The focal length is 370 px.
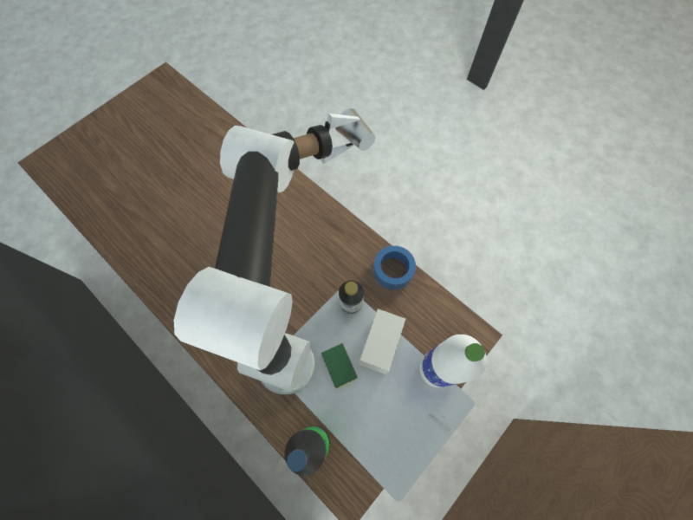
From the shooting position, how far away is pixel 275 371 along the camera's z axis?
2.325 feet

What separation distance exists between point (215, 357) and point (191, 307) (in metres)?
0.54

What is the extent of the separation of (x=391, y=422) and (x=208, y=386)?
936 mm

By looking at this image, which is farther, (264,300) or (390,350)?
(390,350)

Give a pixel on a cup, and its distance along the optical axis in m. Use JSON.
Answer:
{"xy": [357, 131], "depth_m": 0.841}

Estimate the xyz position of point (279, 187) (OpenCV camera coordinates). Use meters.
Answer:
(-0.135, -0.145, 0.750)

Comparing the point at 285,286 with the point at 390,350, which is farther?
the point at 285,286

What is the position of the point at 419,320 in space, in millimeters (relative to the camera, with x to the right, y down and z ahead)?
(191, 157, 974)

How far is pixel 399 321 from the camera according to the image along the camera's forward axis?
0.88 meters

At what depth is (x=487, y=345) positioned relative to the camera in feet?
3.11

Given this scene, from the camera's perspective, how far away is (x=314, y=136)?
2.613 ft

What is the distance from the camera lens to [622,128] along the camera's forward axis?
6.461 feet

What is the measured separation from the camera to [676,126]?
1.97 meters

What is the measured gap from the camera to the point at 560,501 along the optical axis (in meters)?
0.87

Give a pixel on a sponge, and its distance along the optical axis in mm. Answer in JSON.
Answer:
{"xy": [339, 366], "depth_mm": 901}

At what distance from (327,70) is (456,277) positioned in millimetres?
1396

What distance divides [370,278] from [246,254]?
0.53m

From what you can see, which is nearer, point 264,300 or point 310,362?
point 264,300

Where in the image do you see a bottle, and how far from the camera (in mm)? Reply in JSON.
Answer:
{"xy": [351, 296], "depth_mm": 882}

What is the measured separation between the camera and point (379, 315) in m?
0.88
